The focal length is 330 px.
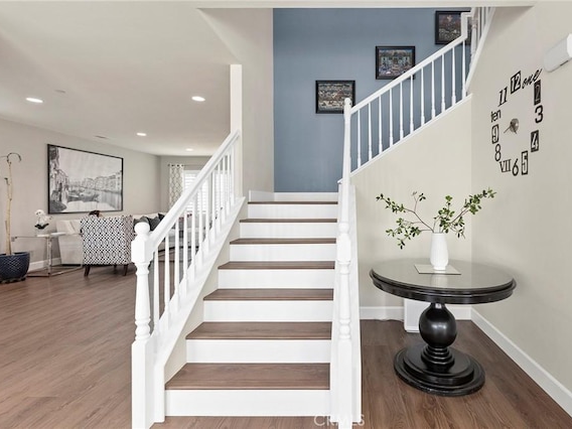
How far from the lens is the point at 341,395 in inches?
66.3

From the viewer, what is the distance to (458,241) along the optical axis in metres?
3.29

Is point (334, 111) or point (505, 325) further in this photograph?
point (334, 111)

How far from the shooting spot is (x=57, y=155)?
635 centimetres

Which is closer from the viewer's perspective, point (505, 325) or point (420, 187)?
point (505, 325)

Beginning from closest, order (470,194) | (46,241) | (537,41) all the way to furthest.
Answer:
(537,41)
(470,194)
(46,241)

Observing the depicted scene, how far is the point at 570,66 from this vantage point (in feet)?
5.99

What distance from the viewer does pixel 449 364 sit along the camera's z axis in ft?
7.33

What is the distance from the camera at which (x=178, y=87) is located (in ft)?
12.6

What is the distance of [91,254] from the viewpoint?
542 cm

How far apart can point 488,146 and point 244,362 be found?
2.71 metres

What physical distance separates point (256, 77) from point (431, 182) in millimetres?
2245

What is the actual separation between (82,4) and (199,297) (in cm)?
211

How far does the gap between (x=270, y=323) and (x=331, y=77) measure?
353 centimetres

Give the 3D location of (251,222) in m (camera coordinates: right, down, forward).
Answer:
(-0.34, 0.08, 3.26)

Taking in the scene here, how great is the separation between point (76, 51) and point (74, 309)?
2.68 m

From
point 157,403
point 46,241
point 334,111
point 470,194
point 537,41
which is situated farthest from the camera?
point 46,241

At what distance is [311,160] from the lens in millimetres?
4598

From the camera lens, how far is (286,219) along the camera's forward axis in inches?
136

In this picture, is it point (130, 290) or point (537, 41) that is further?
point (130, 290)

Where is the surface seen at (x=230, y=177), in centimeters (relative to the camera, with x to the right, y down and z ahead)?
(-54, -36, 317)

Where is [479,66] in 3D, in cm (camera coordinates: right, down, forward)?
(185, -141, 306)

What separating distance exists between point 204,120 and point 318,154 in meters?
2.19
